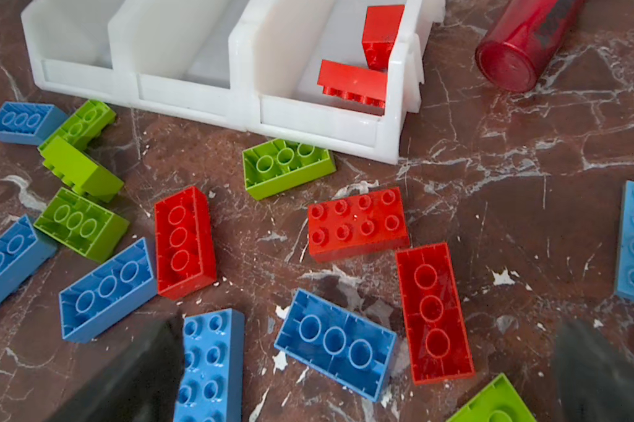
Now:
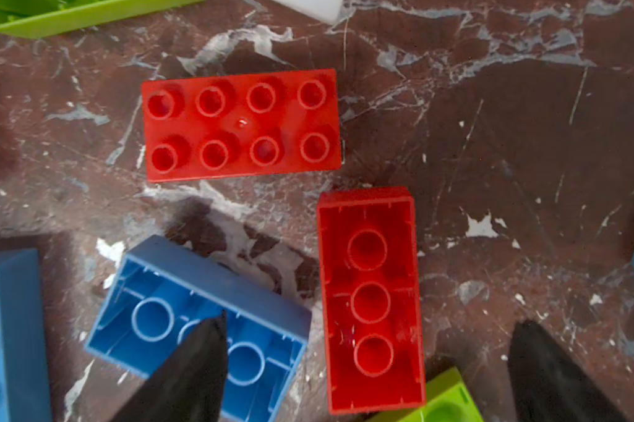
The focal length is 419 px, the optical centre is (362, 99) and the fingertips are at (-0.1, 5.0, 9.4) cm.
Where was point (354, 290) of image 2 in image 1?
[421, 301]
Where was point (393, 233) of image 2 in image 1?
[439, 266]
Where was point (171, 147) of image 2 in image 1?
[321, 231]
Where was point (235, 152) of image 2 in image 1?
[352, 231]
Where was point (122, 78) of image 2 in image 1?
[295, 216]
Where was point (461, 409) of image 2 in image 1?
[514, 410]
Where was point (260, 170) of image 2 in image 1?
[365, 240]
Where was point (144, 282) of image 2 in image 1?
[305, 309]
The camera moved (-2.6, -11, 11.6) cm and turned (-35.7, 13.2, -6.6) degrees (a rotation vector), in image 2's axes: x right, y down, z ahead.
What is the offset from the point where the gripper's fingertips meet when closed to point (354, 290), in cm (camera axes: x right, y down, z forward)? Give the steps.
Same point in image 1: (421, 301)
Lens distortion: small
Without the rotation = (421, 301) rotated by (35.7, -13.2, 6.6) degrees = (313, 24)
Parallax in y = 24 - 290 = -266 px
Pixels from centre = 24 - 99 = -75 px
Depth = (focal length * move down - pixels from centre * move ahead) / parallax = (419 * (-11) - (-75) * 11.6) / (-266) = (-4609 - (-870)) / (-266) = -3739 / (-266) = 14.1 cm
Right of the camera ~ -0.3 cm
Down from the camera ~ 6.0 cm
From the fingertips = (right, down, depth) - fingertips = (-0.3, 6.0, 14.1) - (-0.1, 5.0, 9.4) = (-0.2, 1.0, 4.7) cm
Between the fingers? no
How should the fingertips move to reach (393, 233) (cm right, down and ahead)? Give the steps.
Same point in image 1: (439, 266)
Lens distortion: small
Without the rotation = (439, 266) rotated by (35.7, -13.2, 6.6) degrees = (334, -4)
Parallax in y = -4 - 233 = -237 px
Pixels from centre = -4 - 99 = -103 px
Depth = (focal length * move down - pixels from centre * move ahead) / parallax = (419 * (-11) - (-103) * 11.6) / (-237) = (-4609 - (-1194.8)) / (-237) = -3414.2 / (-237) = 14.4 cm
Right of the camera ~ 1.1 cm
Down from the camera ~ 4.3 cm
From the fingertips = (right, down, depth) - fingertips = (1.1, 4.3, 14.4) - (-0.1, 5.0, 9.4) = (1.2, -0.7, 5.0) cm
Between the fingers? no
